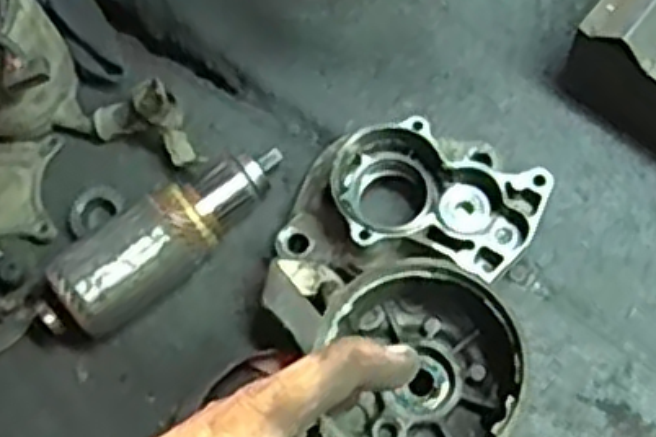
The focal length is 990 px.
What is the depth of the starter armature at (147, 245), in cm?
57.5
